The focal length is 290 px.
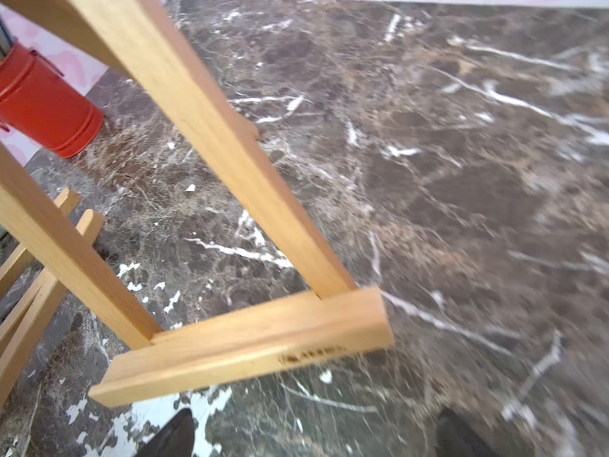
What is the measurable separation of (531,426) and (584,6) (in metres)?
0.310

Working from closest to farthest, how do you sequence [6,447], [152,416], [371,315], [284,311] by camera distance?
1. [371,315]
2. [284,311]
3. [152,416]
4. [6,447]

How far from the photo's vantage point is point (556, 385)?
0.494 ft

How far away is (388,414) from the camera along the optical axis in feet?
0.567

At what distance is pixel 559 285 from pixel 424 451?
12.2cm

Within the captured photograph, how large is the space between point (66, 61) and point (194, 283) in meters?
0.543

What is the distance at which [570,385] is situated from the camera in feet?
0.488

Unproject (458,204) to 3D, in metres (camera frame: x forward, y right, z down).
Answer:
(0.208, 0.114, -0.017)

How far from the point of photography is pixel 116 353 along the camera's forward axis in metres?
0.265

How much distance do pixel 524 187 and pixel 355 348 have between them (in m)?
0.161

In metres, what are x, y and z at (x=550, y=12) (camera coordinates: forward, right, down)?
(0.245, 0.216, -0.177)

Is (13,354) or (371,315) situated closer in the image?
(371,315)

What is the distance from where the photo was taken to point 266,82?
34.6cm

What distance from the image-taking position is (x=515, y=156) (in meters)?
0.206

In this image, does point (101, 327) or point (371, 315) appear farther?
point (101, 327)

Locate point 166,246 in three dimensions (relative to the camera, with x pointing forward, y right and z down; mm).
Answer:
(296, -141, 18)

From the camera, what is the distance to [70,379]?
0.891ft

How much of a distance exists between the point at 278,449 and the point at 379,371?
0.082 m

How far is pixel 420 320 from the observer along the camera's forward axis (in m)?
0.187

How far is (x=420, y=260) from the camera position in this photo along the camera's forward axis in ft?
0.663

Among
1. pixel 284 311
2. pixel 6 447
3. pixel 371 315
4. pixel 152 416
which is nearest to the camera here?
pixel 371 315

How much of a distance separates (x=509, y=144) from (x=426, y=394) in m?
0.178

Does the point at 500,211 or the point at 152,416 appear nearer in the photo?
the point at 500,211
